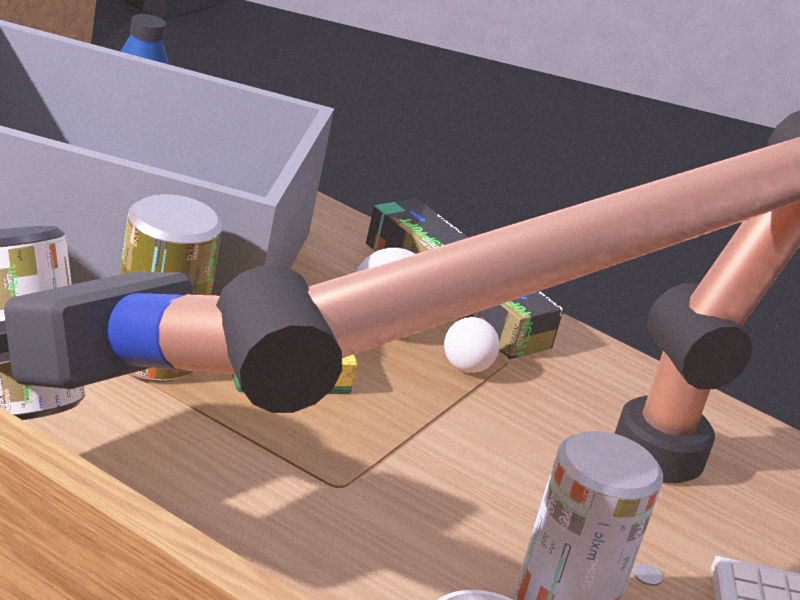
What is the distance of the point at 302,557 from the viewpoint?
41.19 inches

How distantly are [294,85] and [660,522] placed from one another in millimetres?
2780

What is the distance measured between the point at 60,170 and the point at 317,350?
0.448m

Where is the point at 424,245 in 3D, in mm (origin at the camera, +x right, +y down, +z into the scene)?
(20, -46, 1369)

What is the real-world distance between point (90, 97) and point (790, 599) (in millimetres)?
706

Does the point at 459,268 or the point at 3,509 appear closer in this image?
the point at 3,509

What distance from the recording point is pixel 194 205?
3.807 ft

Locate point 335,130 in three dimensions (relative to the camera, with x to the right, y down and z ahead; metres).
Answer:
(-0.144, -0.378, 3.655)

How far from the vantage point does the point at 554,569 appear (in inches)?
39.48

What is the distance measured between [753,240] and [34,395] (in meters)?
0.499

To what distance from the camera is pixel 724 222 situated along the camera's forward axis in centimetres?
104.6

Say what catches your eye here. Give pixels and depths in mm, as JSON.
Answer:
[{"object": "ball", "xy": [471, 345], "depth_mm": 1251}, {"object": "can", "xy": [590, 519], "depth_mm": 977}]

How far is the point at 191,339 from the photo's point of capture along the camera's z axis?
2.847 ft

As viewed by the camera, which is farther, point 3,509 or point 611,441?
point 611,441

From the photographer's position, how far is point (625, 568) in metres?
1.005

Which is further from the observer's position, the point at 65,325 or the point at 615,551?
the point at 615,551

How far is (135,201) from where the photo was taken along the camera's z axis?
47.55 inches

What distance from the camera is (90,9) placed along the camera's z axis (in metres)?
3.684
